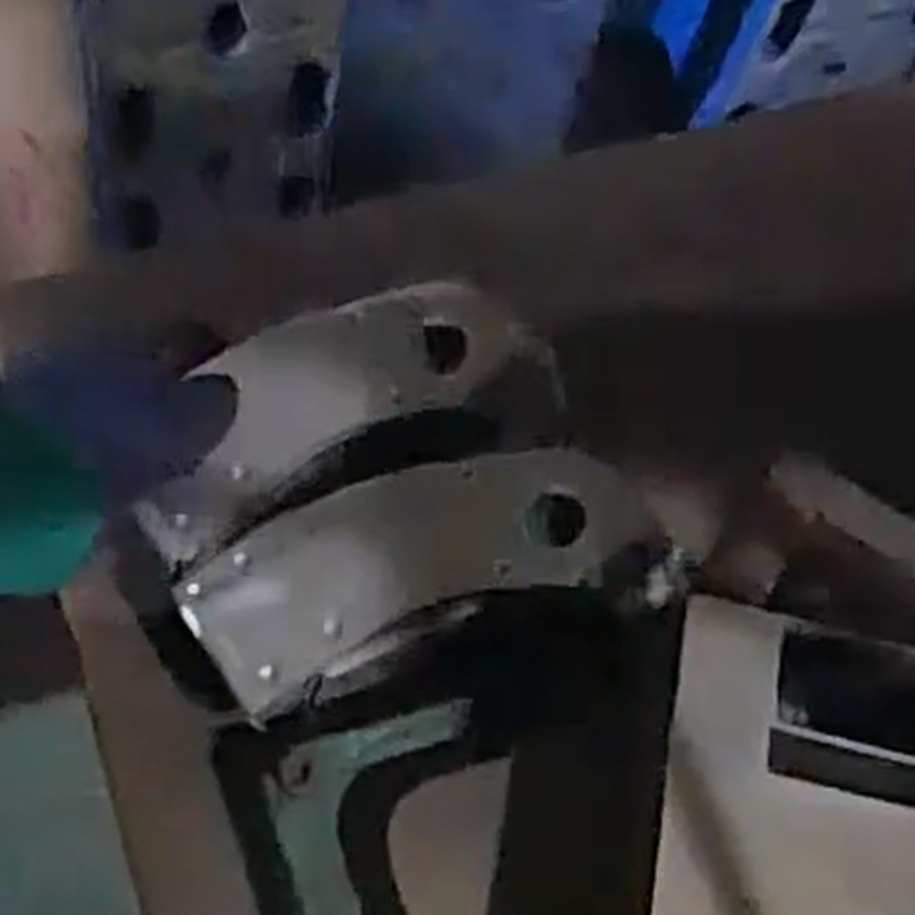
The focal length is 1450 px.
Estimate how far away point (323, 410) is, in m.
0.582
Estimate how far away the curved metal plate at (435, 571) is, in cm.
56.7
